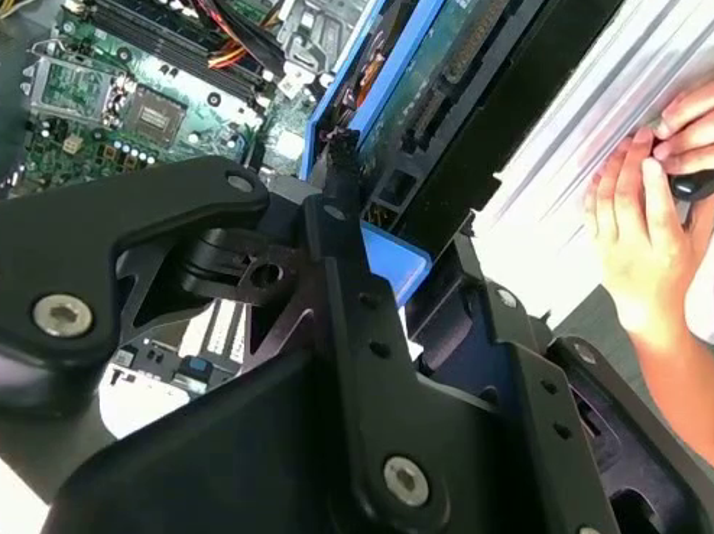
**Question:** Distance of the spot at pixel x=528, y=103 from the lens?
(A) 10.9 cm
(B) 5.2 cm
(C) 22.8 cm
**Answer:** A

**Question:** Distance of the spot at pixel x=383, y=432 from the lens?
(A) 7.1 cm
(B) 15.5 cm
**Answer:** A

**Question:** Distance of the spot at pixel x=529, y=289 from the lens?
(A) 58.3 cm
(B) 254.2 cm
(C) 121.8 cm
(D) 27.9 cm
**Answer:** A

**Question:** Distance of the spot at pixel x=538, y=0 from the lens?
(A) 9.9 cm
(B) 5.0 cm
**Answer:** A

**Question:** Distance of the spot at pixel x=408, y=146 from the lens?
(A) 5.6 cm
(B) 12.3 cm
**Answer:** B

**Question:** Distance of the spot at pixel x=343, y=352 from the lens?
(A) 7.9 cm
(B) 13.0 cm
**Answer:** A

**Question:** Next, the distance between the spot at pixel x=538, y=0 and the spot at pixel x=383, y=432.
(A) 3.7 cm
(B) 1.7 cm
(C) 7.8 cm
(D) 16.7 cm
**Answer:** C

